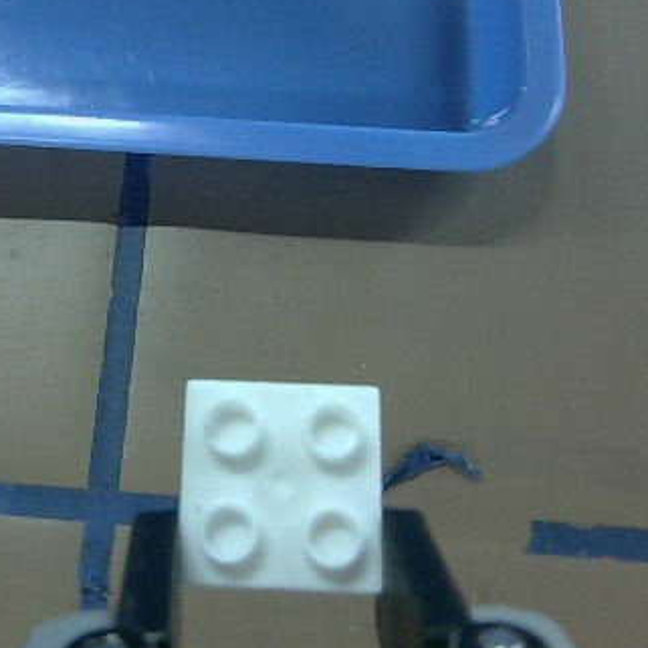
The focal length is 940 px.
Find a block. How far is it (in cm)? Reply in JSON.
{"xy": [281, 473], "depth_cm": 14.6}
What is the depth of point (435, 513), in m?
0.295
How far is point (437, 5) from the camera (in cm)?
36.0
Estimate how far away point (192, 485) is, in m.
0.146
